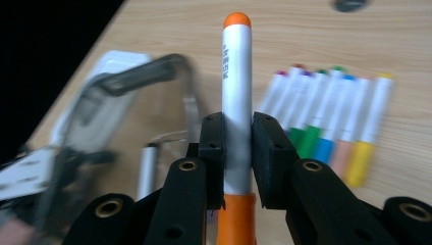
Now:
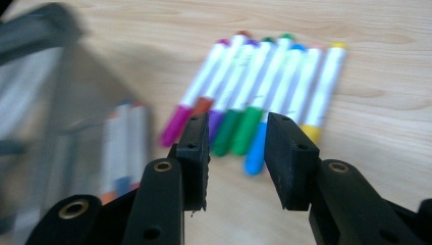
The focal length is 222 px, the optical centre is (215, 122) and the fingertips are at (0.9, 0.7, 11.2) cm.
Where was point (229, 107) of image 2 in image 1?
[292, 126]
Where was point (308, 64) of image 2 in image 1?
[359, 91]
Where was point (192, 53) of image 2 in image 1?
[254, 82]
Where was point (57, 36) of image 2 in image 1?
[170, 74]
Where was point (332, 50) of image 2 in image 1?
[380, 79]
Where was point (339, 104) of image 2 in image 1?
[390, 124]
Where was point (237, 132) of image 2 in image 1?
[300, 147]
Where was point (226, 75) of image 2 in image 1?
[287, 100]
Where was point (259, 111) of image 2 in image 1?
[317, 130]
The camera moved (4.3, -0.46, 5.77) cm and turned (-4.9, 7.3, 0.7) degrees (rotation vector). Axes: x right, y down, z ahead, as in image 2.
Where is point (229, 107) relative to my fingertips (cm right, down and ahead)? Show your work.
Same point in image 1: (292, 126)
Lens distortion: small
Without the rotation = (292, 126) rotated by (4.9, -7.3, -0.7) degrees = (262, 106)
Disparity in x = 262 − 229 = 33 px
Pixels from centre = 262 − 215 = 47 px
Depth = (focal length × move right − pixels from centre × move ahead) ÷ disparity = (222 × 4.3 − 47 × 5.77) ÷ 33 = (954.6 − 271.19) ÷ 33 = 683.41 ÷ 33 = 20.7 cm
Right of the camera = (x − centre x) × depth ÷ focal length = (229 − 215) × 20.7 ÷ 222 = 1.3 cm
Down from the camera = (y − centre y) × depth ÷ focal length = (107 − 122) × 20.7 ÷ 222 = -1.4 cm
From the fingertips = (right, down, depth) − fingertips = (1.3, -1.4, 20.7) − (0.9, 0.7, 11.2) = (0.4, -2.1, 9.5) cm
Between the fingers? no
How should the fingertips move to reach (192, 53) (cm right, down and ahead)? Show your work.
Same point in image 1: (254, 82)
Lens distortion: small
Without the rotation = (254, 82) rotated by (4.9, -7.3, -0.7) degrees = (225, 62)
Disparity in x = 225 − 192 = 33 px
Pixels from centre = 225 − 215 = 10 px
Depth = (focal length × move right − pixels from centre × move ahead) ÷ disparity = (222 × 4.3 − 10 × 5.77) ÷ 33 = (954.6 − 57.7) ÷ 33 = 896.9 ÷ 33 = 27.2 cm
Right of the camera = (x − centre x) × depth ÷ focal length = (192 − 215) × 27.2 ÷ 222 = -2.8 cm
Down from the camera = (y − centre y) × depth ÷ focal length = (53 − 122) × 27.2 ÷ 222 = -8.5 cm
From the fingertips = (right, down, depth) − fingertips = (-2.8, -8.5, 27.2) − (0.9, 0.7, 11.2) = (-3.7, -9.2, 16.0) cm
Between the fingers? no
